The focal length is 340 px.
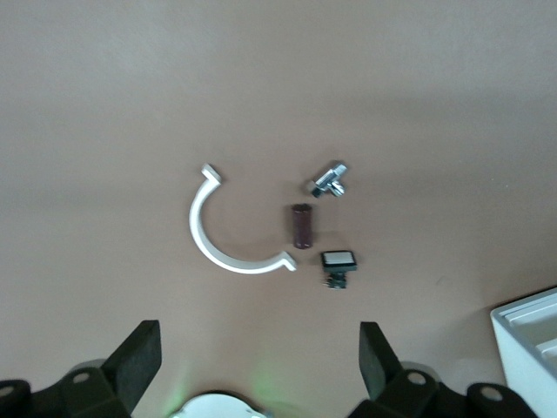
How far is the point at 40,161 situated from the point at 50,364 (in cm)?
38.6

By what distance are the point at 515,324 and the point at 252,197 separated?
475mm

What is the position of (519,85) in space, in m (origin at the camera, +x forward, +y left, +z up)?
(0.434, -0.309, 0.165)

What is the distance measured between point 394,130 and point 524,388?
482mm

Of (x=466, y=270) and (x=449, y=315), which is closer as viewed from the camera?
(x=466, y=270)

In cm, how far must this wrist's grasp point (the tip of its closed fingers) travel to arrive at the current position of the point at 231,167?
33.5

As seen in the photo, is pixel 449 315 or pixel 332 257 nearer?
pixel 332 257

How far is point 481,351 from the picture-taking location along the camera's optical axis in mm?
613

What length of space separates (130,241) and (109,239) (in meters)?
0.033

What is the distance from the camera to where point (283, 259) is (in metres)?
0.512

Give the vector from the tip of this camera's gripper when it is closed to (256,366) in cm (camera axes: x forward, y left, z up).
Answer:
(45.2, 3.5, -21.9)

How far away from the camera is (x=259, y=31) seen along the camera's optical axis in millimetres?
405

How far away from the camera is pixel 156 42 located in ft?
1.336

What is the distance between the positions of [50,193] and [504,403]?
559mm

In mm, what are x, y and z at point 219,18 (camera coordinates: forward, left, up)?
(398, 73, 231)

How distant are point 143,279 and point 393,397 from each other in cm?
51.4

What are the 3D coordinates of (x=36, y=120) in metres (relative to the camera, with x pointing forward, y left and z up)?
(0.440, 0.323, 0.121)

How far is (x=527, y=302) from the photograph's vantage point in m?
0.549

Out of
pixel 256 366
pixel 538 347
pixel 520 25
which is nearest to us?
pixel 520 25

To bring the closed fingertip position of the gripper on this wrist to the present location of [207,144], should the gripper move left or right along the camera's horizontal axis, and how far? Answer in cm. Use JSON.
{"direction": "left", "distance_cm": 9.0}

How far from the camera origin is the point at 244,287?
54.9 centimetres

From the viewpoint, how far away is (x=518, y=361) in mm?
525

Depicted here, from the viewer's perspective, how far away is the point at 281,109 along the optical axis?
1.445 feet

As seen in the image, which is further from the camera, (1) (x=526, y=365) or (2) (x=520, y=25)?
(1) (x=526, y=365)

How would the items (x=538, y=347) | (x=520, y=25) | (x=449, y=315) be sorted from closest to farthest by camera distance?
(x=520, y=25) → (x=538, y=347) → (x=449, y=315)

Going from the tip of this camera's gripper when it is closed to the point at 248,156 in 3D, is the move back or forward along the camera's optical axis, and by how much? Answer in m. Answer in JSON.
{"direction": "forward", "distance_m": 0.300}

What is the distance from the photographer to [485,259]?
1.761ft
